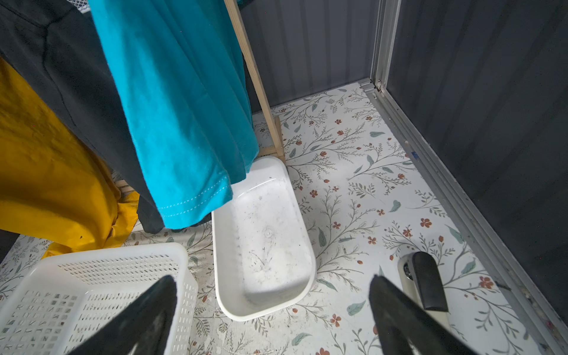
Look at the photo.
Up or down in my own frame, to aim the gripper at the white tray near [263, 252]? down
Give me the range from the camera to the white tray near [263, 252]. ~37.7 centimetres
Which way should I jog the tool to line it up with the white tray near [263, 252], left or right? left
